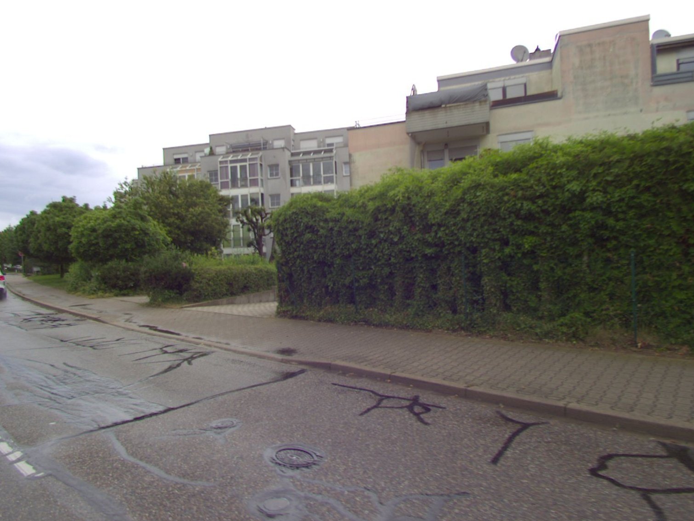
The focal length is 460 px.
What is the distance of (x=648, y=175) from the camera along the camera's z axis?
261 inches

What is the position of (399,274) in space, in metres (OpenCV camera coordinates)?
(1.02, 0.27, 9.21)

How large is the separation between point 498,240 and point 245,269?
12.0 meters

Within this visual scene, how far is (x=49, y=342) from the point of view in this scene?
909cm

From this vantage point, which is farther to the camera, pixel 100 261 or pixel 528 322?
pixel 100 261

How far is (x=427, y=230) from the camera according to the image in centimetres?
878

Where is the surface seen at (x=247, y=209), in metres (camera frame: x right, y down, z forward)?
(-9.86, -4.90, 44.67)

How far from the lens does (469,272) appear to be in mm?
8055

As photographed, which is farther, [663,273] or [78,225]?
[78,225]

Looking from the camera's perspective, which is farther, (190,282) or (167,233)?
(167,233)

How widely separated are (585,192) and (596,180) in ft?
0.72

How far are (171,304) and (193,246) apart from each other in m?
16.9

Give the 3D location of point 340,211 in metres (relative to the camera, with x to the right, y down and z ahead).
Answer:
(-0.15, -1.02, 9.83)

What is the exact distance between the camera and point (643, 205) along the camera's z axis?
6.79 m

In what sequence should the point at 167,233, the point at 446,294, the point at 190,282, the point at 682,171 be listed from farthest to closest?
the point at 167,233, the point at 190,282, the point at 446,294, the point at 682,171

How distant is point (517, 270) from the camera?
26.1ft

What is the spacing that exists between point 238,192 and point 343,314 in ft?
116

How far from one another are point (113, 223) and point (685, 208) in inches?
814

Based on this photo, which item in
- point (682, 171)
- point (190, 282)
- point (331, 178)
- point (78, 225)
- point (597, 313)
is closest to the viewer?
point (682, 171)

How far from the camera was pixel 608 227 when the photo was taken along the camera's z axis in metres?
7.02

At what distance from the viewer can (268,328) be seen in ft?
32.1

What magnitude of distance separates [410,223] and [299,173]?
126 ft

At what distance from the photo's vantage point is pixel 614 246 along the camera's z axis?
23.3 feet
